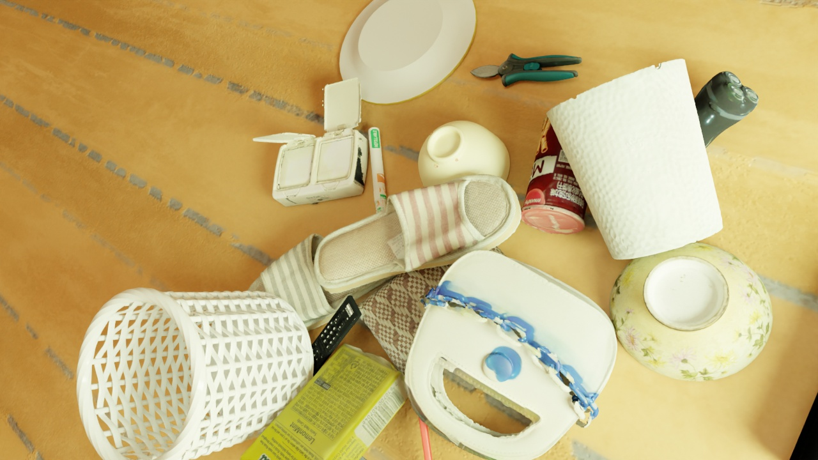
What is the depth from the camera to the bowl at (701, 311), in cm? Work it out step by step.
Opposite edges: (609, 311), (772, 311)
Physical span across the view ≈ 15.6 cm
Span in the image = 772 - 609 = 163 px
Focal length ≈ 590 px
Distance from the camera = focal length · physical span / span in the image = 590 · 15.6 / 163 = 56.5 cm
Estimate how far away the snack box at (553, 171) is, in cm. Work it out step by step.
Opposite edges: (549, 121), (524, 222)
Physical span across the view ≈ 11.7 cm
Span in the image = √((549 - 524)² + (222 - 121)²) = 104 px
Distance from the camera = focal length · physical span / span in the image = 590 · 11.7 / 104 = 66.4 cm
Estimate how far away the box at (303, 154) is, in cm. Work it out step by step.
Opposite edges: (327, 84), (348, 197)
Physical span across the view ≈ 16.4 cm
Span in the image = √((348 - 327)² + (197 - 84)²) = 115 px
Distance from the camera = focal length · physical span / span in the image = 590 · 16.4 / 115 = 84.1 cm
